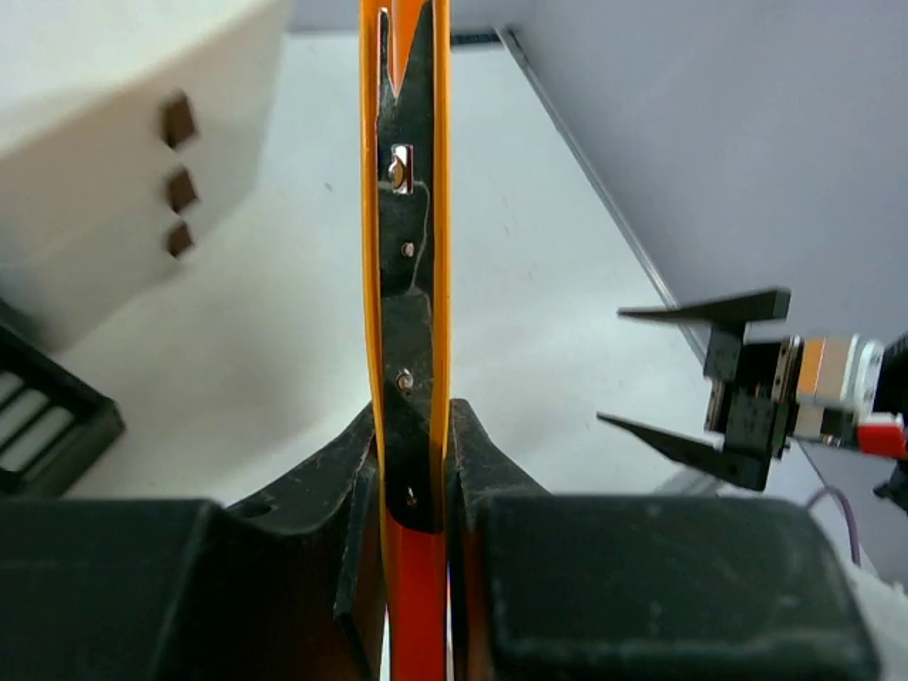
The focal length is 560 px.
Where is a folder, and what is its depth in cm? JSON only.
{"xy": [372, 213], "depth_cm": 10.2}
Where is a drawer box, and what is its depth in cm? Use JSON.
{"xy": [128, 128], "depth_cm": 33.1}
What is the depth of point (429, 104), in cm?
10.0
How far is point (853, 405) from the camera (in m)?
0.300
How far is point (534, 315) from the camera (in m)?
0.697
